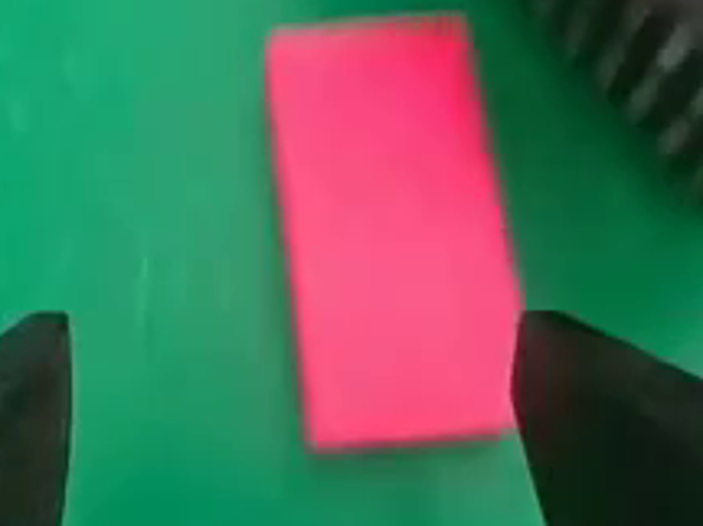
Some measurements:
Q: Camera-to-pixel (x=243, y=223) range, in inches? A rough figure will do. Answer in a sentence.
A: Pixel (x=243, y=223) sits 6 inches from the camera.
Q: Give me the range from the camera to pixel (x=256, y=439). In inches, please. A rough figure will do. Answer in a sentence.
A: The camera sees pixel (x=256, y=439) at a depth of 6 inches.
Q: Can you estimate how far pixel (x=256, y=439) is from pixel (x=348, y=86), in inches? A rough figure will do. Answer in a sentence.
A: In the real scene, pixel (x=348, y=86) and pixel (x=256, y=439) are separated by 2 inches, point to point.
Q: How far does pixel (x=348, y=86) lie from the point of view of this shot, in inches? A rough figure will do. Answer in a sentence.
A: From the lens, pixel (x=348, y=86) is about 6 inches away.
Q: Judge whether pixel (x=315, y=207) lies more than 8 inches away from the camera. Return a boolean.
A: False
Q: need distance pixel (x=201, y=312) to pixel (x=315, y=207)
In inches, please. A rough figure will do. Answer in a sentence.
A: Pixel (x=201, y=312) and pixel (x=315, y=207) sit about 1 inch from each other.
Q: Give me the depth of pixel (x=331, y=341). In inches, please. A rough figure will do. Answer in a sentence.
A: Seen from the camera, pixel (x=331, y=341) lies at a depth of 6 inches.
